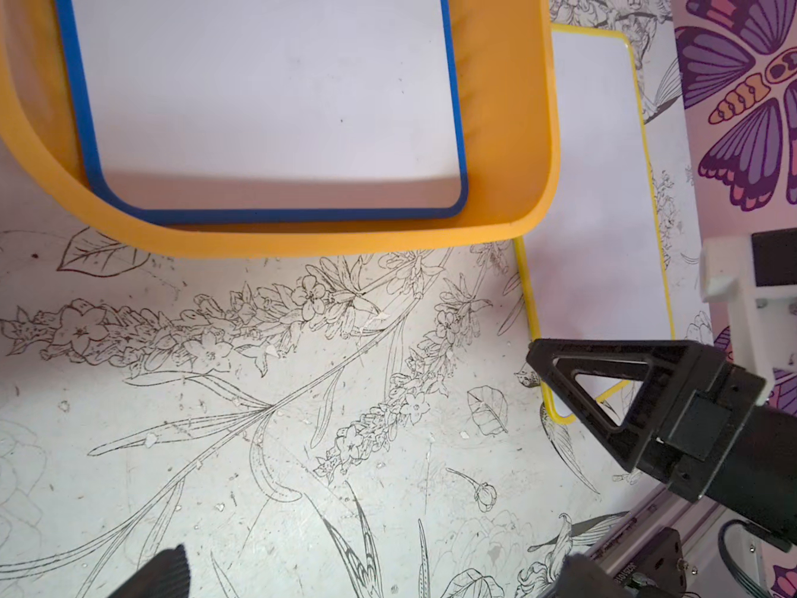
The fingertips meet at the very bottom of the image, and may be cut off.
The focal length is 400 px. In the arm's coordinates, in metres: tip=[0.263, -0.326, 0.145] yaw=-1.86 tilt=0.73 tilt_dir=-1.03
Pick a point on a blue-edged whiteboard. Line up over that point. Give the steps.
Blue-edged whiteboard: at (265, 110)
Where the gripper would land: (244, 462)
Gap right in the image ≈ 0.006 m
Gap up in the image ≈ 0.172 m
Image right, in the arm's axes = (cos(yaw), sin(yaw)) = (cos(-1.86), sin(-1.86)) = (-0.285, -0.958)
Image up, in the arm's axes = (-sin(yaw), cos(yaw)) = (0.958, -0.285)
Move = gap right · image right + gap up · image up = 0.006 · (-0.285, -0.958) + 0.172 · (0.958, -0.285) = (0.163, -0.055) m
New position = tip + move = (0.263, -0.326) + (0.163, -0.055) = (0.426, -0.381) m
Distance to move = √(0.163² + (-0.055)²) = 0.172 m
Lined up to begin with (within 0.02 m)? 0.172 ≥ 0.02, so no
